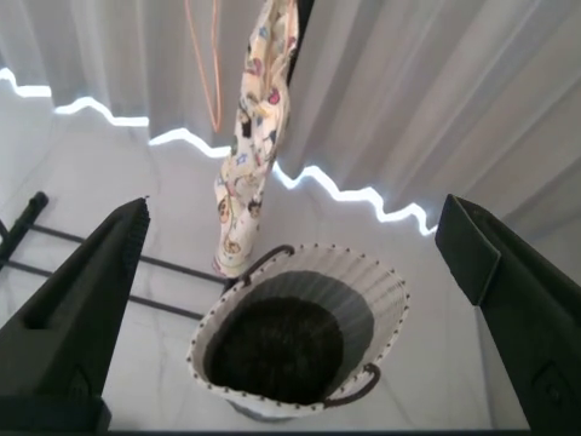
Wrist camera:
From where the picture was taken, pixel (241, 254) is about 65.5 cm away.
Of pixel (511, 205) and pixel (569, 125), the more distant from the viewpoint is pixel (511, 205).
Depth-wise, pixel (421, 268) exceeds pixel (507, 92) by 38.5 cm.
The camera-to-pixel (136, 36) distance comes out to 123.0 cm.
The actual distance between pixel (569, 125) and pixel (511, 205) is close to 34.1 cm.
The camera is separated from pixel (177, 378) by 111.1 cm.
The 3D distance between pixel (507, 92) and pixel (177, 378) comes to 123.0 cm.
